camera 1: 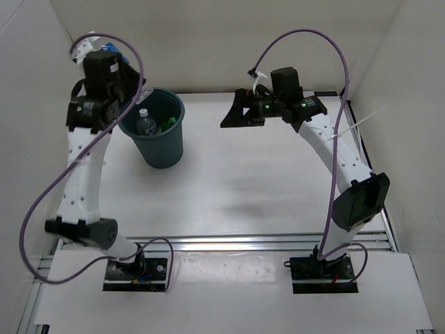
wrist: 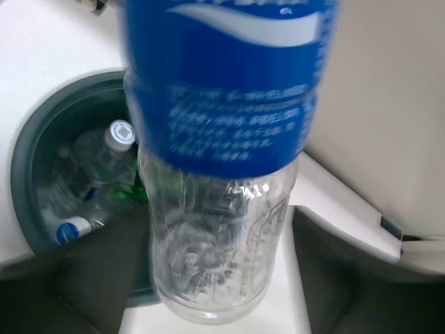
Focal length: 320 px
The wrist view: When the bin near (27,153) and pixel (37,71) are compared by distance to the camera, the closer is the bin near (27,153).
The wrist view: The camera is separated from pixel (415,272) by 69 millimetres.
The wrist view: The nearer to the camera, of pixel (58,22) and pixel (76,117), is pixel (76,117).
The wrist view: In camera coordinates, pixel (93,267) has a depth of 99 millimetres.
